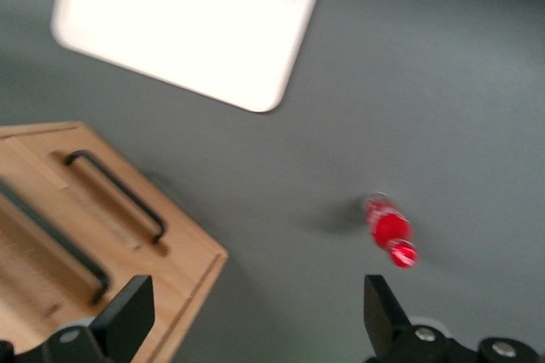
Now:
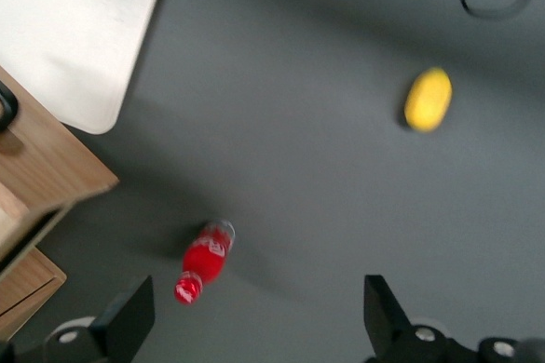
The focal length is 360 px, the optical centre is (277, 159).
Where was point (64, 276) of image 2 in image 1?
[226, 251]
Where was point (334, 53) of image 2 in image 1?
[503, 20]
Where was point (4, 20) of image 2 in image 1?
[171, 5]
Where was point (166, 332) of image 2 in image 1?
[321, 304]
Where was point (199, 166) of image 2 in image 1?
[361, 140]
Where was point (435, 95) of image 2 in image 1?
out of view
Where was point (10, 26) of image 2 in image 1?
[177, 10]
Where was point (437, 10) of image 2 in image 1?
out of view
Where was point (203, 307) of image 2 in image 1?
[359, 279]
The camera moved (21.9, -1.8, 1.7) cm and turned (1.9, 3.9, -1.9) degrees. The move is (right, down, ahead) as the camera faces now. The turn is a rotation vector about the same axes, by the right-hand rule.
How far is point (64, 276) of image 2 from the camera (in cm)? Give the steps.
Same point in image 1: (226, 251)
Lens distortion: small
Without the rotation = (226, 251) rotated by (-1.9, -3.9, 1.9) degrees = (197, 263)
Parallax in x = 197 - 64 = 133 px
Pixels from centre = 197 - 277 = -80 px
Depth = (focal length · move right - pixels from centre · move ahead) / parallax = (360 · 21.9 - (-80) · 1.7) / 133 = (7884 - (-136)) / 133 = 8020 / 133 = 60.3 cm
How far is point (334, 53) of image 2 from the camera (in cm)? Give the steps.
Same point in image 1: (503, 20)
Lens distortion: small
Without the rotation = (503, 20) rotated by (-1.9, -3.9, 1.9) degrees = (472, 45)
Parallax in x = 472 - 334 = 138 px
Pixels from centre = 472 - 277 = 195 px
Depth = (focal length · move right - pixels from centre · move ahead) / parallax = (360 · 21.9 - 195 · 1.7) / 138 = (7884 - 331.5) / 138 = 7552.5 / 138 = 54.7 cm
